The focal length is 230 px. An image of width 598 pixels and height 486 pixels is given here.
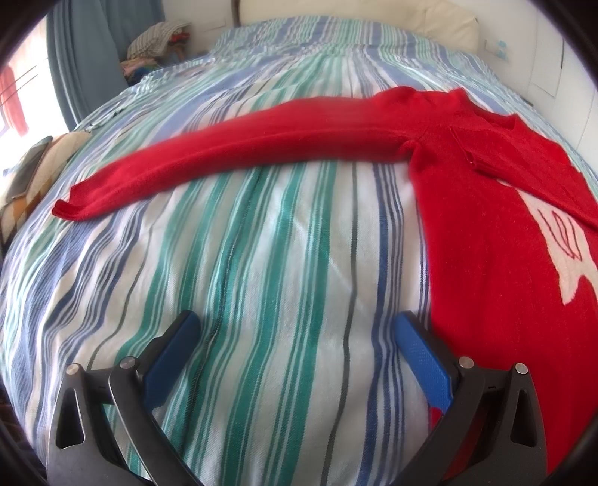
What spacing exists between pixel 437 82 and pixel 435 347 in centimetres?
49.2

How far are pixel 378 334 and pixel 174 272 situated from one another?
0.094m

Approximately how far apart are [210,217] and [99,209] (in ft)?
0.391

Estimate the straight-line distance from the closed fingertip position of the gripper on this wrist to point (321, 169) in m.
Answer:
0.085

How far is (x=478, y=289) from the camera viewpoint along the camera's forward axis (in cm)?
8.3

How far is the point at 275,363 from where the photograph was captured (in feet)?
0.245

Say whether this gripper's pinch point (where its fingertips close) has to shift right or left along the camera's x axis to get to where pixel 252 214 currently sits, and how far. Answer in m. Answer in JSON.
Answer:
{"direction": "left", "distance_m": 0.022}

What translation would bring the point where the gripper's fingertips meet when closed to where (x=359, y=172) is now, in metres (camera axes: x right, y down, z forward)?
(0.040, -0.081, 0.004)

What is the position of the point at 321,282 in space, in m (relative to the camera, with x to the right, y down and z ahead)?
(0.011, 0.014, 0.093)

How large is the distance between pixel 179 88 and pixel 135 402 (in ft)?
1.782

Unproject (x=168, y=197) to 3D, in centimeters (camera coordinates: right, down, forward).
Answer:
(-8.4, -3.3, 13.4)

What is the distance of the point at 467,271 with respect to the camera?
0.290ft

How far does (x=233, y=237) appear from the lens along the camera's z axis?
0.110 m

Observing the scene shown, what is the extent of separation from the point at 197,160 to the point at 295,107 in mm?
108

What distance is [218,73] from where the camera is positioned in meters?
0.395

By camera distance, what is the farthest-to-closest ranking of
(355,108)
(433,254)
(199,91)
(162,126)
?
(199,91)
(162,126)
(355,108)
(433,254)

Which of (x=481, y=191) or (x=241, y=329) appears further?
(x=481, y=191)

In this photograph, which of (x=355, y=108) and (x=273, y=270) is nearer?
(x=273, y=270)

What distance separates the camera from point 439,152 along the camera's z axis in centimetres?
13.8

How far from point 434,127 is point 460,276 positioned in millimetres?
149

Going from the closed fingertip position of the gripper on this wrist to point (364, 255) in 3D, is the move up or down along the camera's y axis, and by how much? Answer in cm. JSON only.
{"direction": "up", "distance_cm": 3.1}

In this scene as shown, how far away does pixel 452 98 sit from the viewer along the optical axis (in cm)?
20.6

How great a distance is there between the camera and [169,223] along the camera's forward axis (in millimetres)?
121

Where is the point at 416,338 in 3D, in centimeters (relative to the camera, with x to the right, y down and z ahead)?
(4.3, 3.3, 7.0)

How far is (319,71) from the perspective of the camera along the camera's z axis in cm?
32.1

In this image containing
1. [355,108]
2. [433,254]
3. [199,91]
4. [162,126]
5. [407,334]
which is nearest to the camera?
[407,334]

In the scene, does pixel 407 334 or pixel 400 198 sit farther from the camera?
pixel 400 198
